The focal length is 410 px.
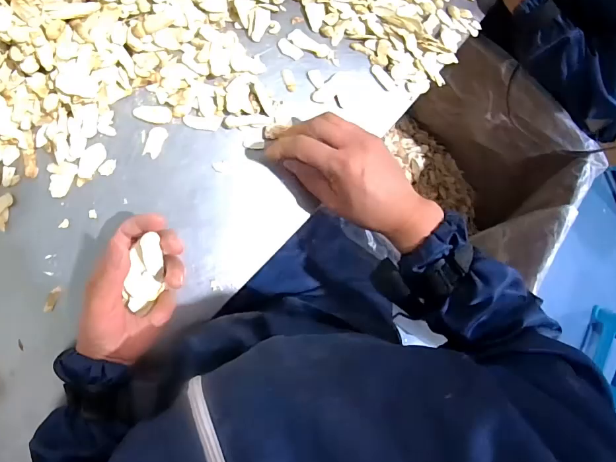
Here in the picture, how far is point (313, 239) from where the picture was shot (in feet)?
1.616

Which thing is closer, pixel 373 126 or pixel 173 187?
pixel 173 187

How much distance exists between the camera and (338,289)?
50.6cm

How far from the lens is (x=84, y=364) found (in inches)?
12.30

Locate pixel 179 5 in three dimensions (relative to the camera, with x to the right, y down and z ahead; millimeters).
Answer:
(-111, -231, 351)

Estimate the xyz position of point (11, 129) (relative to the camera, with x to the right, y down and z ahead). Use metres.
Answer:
(-0.281, -0.111, 0.314)

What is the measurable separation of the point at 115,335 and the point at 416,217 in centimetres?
29.2

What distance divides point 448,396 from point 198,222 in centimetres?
28.4

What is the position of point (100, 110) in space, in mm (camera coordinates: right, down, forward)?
(-197, -125, 354)

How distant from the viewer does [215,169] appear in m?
0.393

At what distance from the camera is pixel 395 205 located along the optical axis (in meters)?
0.362

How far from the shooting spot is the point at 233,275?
400mm

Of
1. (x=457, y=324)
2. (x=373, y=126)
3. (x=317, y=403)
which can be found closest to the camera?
(x=317, y=403)

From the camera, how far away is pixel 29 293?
34.3cm

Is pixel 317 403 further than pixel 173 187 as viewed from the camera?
No

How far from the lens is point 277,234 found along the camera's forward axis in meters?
0.411

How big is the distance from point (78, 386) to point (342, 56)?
43.7 centimetres

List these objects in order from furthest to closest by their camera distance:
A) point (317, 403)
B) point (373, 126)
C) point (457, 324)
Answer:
1. point (373, 126)
2. point (457, 324)
3. point (317, 403)

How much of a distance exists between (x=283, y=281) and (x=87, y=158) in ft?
0.839

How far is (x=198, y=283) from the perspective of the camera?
392mm

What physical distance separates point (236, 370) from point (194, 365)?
11.3 centimetres

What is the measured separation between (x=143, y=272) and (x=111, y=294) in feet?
0.115

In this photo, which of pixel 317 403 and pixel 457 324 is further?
pixel 457 324
